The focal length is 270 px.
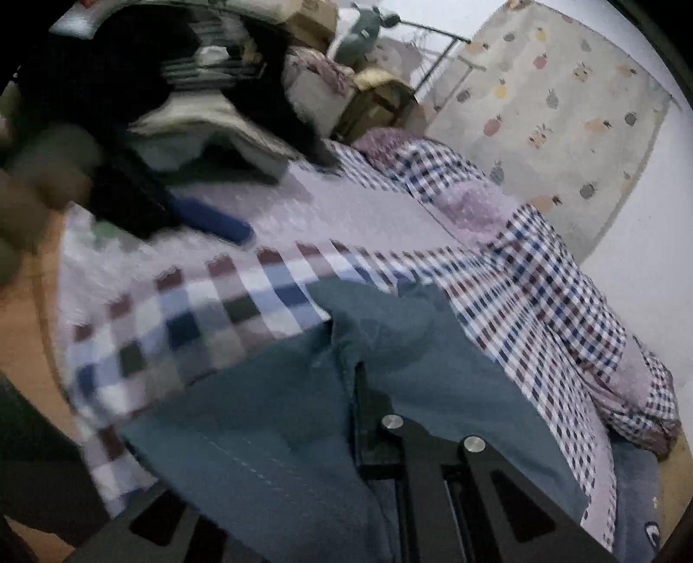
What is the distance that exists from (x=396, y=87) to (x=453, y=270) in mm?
1196

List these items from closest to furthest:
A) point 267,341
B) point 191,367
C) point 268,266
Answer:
point 191,367 → point 267,341 → point 268,266

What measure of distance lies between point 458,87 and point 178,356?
5.598 ft

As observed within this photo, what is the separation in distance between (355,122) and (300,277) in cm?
131.6

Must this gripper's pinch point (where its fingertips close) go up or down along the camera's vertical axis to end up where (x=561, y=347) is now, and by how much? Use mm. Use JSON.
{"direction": "down", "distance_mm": 117}

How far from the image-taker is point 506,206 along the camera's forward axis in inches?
28.00

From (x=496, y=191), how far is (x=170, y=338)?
97.6cm

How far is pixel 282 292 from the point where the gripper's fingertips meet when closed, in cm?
11.4

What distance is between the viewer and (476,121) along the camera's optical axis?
1052 millimetres

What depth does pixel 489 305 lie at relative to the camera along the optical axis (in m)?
0.52

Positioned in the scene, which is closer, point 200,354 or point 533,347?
point 200,354

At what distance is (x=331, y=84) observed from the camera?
911 mm

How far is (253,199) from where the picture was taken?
28.9cm

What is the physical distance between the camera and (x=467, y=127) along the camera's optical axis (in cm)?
109.7

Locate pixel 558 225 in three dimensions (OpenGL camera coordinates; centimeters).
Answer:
(103.6, 35.6, -92.5)

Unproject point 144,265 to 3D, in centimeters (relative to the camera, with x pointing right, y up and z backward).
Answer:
(-16.6, 2.9, -17.8)

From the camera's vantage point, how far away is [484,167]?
110.9cm

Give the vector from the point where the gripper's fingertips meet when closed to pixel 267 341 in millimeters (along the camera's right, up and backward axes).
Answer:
(-55, 6, -56)

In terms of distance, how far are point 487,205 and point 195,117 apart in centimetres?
82.1

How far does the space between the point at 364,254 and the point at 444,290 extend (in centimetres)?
17.1

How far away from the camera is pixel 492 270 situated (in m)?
0.70

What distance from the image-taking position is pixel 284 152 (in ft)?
1.04

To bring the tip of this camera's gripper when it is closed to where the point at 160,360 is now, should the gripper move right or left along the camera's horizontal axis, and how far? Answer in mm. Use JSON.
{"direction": "left", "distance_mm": 123}

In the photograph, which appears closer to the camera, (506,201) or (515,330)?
(515,330)

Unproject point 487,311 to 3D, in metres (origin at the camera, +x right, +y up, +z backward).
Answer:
(0.299, -0.024, -0.489)

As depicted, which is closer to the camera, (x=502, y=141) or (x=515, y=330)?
(x=515, y=330)

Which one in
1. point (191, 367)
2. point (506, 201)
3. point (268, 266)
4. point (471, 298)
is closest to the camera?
point (191, 367)
